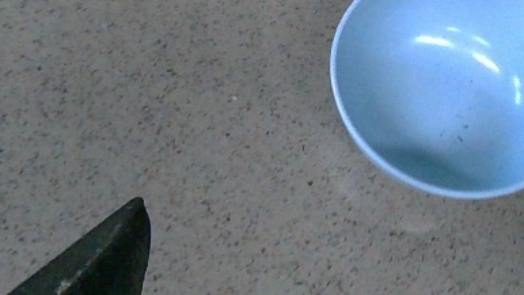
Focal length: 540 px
Input: find the forward offset of the blue bowl at pixel column 458, row 72 from the fingertips along the gripper's axis
Output: The blue bowl at pixel column 458, row 72: 22.2 cm.
Input: which way to nudge the arm for the blue bowl at pixel column 458, row 72, left or right
Output: Right for the blue bowl at pixel column 458, row 72.
